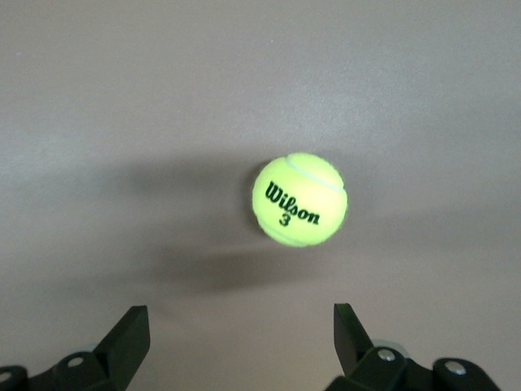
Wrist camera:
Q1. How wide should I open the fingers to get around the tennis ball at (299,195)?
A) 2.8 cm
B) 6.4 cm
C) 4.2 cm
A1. B

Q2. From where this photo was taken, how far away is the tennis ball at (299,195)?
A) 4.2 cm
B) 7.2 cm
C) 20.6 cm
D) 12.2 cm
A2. C

